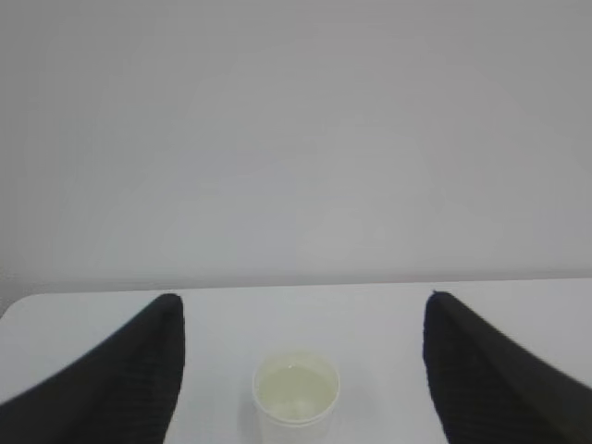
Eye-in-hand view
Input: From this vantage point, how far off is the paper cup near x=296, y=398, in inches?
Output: Maybe 18.0 inches.
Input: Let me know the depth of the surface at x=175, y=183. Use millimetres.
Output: Looks like 555 millimetres.
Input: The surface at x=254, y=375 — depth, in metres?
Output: Its depth is about 0.388 metres.
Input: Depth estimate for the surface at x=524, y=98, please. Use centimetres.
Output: It's 51.6 centimetres away.
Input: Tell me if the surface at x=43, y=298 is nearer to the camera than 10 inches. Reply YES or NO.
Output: NO.
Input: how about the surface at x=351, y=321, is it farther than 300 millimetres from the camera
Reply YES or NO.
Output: YES.
